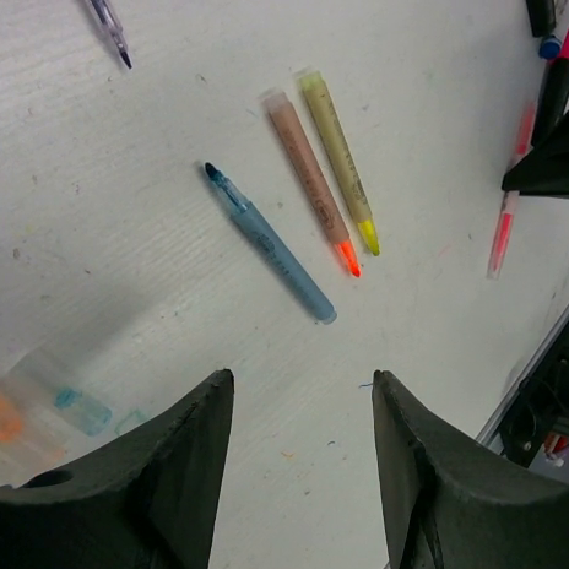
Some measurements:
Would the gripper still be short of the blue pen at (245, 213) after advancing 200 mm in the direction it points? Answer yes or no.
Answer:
no
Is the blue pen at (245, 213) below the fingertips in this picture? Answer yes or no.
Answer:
No.
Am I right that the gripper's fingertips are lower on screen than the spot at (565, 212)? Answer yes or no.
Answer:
Yes.
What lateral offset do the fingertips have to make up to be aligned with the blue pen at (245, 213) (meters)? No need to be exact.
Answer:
0.03 m to the left, more or less.
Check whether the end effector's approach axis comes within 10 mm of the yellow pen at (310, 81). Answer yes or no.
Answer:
no
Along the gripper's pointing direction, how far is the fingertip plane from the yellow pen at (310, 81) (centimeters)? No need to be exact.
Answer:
I'd say 15 cm.
